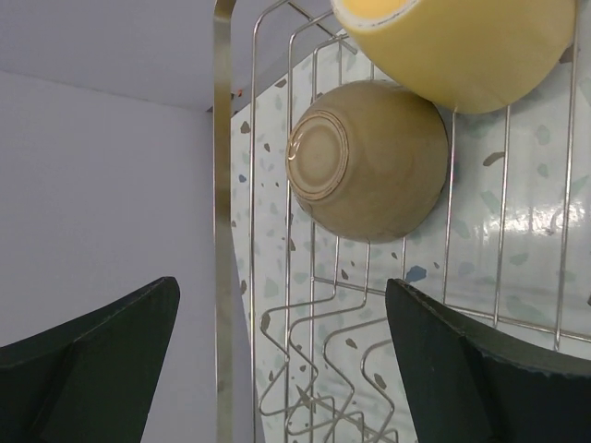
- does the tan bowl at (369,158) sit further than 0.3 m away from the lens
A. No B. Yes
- A. No
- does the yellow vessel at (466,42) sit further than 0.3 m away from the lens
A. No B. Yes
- A. No
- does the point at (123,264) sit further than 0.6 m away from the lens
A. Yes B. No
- B. No
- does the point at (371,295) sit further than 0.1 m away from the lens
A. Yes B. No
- A. Yes
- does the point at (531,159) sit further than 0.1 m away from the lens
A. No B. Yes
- B. Yes
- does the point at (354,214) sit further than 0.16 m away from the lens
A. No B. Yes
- B. Yes
